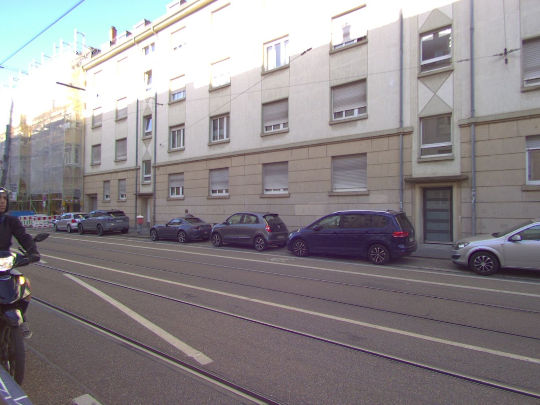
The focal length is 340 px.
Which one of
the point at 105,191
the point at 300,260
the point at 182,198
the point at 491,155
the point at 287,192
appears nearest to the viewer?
the point at 300,260

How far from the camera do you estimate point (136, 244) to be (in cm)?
1605

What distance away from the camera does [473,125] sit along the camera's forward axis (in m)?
12.3

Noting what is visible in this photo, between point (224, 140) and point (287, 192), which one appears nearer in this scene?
point (287, 192)

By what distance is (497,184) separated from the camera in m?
12.0

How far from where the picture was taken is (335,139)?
50.9ft

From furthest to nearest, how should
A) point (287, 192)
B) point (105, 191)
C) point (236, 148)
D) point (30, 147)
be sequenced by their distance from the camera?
point (30, 147), point (105, 191), point (236, 148), point (287, 192)

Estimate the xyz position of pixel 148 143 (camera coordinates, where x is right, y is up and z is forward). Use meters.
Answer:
(-9.04, 4.24, 24.80)

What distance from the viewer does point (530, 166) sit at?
1167 centimetres

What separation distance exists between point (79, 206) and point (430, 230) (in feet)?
99.3

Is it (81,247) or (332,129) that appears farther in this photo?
(332,129)

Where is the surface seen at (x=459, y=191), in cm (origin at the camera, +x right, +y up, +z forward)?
(700, 40, 1267)

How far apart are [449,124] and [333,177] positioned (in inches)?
223

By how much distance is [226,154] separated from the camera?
19.7 metres

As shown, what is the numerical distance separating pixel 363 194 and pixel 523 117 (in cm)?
599

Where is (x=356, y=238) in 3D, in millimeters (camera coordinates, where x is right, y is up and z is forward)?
(2734, -1097, 10708)

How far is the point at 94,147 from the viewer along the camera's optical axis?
98.5 ft

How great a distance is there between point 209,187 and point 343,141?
9.09m

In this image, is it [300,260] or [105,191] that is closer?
[300,260]

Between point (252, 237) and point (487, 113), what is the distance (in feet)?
31.6

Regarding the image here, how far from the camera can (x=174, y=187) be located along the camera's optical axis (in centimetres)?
2295

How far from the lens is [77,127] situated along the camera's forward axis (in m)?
30.2

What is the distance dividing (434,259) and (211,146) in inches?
552
